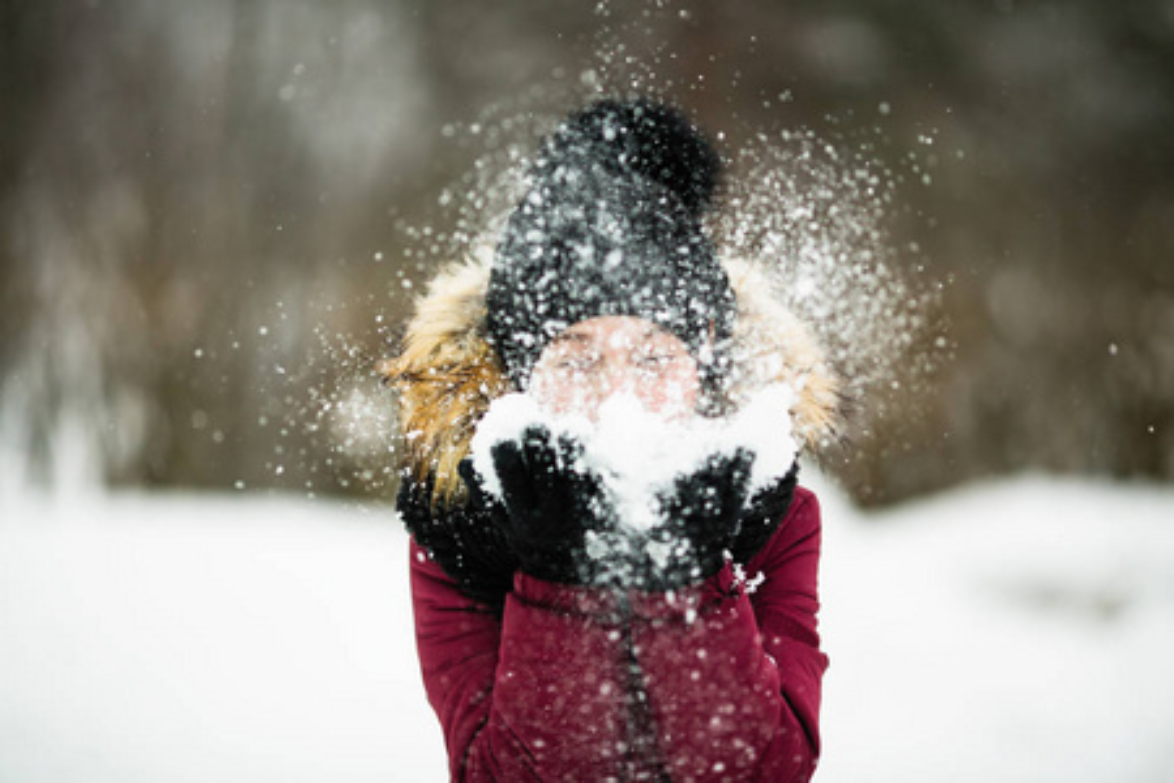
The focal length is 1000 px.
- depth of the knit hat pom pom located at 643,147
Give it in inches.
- 33.0 in.
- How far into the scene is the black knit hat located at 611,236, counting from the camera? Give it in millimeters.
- 796 mm.
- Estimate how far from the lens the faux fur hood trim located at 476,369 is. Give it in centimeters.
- 85.0 cm.
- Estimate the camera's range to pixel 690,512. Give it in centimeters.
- 73.6 cm.
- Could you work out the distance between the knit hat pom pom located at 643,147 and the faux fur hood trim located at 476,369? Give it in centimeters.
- 23.3 cm.
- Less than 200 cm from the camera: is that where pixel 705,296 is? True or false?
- True.
